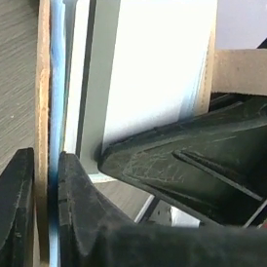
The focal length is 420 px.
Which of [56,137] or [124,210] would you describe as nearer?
[56,137]

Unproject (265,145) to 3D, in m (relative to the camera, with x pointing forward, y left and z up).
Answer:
(0.219, -0.062, -0.005)

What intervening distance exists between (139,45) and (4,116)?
16.0cm

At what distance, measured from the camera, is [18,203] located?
9.2 centimetres

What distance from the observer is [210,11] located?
18.9 centimetres

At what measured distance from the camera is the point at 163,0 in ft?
0.578

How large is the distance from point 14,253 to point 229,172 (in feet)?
0.536

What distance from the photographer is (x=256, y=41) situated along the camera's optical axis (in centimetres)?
70.6

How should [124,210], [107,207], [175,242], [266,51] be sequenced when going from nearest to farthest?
[175,242] → [107,207] → [266,51] → [124,210]

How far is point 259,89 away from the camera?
8.11 inches

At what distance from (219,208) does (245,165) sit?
26 millimetres

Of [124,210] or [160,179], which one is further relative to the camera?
[124,210]

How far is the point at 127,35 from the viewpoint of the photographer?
0.176m

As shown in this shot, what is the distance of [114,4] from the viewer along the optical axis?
0.166m

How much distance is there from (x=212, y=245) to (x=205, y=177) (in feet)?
0.618

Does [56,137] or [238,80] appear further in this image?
[238,80]

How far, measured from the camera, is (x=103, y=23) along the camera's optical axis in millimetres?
168

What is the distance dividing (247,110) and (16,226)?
148mm

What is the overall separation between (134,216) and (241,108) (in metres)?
0.375

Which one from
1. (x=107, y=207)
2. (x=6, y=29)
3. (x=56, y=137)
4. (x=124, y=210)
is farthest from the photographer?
(x=124, y=210)

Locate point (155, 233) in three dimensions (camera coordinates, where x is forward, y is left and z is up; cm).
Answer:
(3.5, -0.2, -0.8)

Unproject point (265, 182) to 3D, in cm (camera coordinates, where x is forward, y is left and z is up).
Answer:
(21.7, -6.1, -2.3)

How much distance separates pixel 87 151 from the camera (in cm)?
19.7
